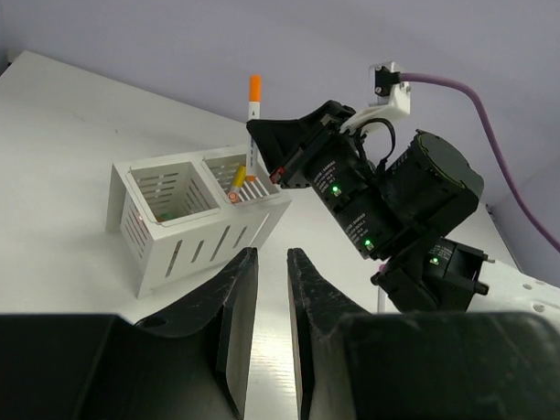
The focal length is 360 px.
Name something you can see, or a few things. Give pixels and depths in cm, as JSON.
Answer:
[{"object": "yellow-capped pen", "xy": [238, 177], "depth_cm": 49.8}]

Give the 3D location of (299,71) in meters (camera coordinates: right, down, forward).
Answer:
(0.038, -0.267, 0.695)

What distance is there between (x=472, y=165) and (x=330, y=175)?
734mm

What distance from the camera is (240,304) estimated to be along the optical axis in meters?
0.098

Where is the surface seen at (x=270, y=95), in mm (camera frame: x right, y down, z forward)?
(-19, -232, 730)

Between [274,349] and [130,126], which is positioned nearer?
[274,349]

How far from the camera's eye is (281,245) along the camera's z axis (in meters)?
0.578

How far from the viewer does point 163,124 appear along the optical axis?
25.56 inches

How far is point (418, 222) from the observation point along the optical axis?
28.8 centimetres

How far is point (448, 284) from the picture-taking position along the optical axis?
0.286m

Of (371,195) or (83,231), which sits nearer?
(371,195)

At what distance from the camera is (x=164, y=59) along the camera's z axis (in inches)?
25.97

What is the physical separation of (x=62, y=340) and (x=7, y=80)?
27.63 inches

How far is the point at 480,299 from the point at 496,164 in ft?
2.519

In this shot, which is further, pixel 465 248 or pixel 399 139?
pixel 399 139

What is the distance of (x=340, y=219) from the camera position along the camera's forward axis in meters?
0.331

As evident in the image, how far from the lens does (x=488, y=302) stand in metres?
0.277

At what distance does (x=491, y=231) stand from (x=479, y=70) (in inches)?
16.31
